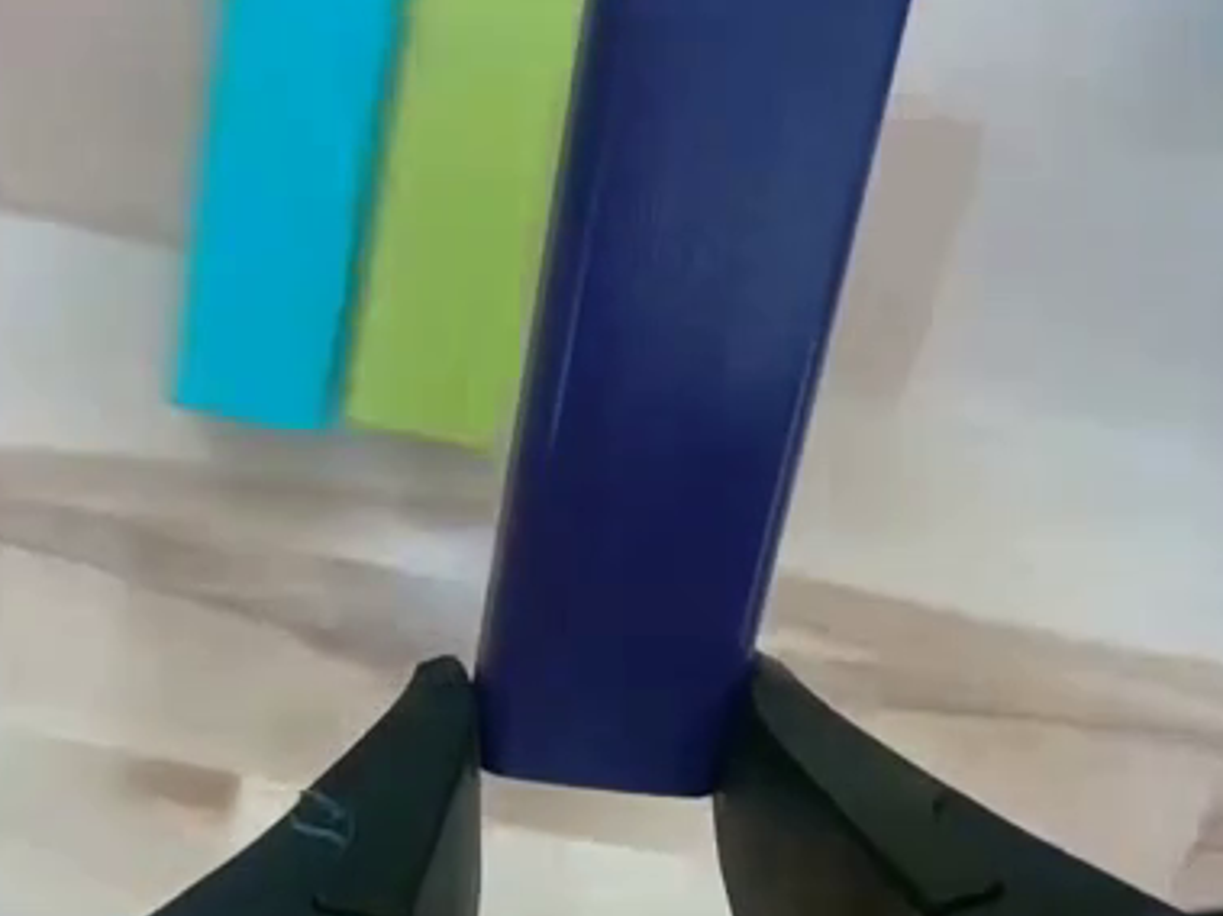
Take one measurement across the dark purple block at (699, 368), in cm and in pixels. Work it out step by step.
Actual size ≈ 2.3 cm
Edge pixels: (536, 340), (810, 387)
Size in pixels = √((810 − 536)² + (387 − 340)²) = 278 px
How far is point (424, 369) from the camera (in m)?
0.156
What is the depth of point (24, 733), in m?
0.189
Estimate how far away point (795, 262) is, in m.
0.083
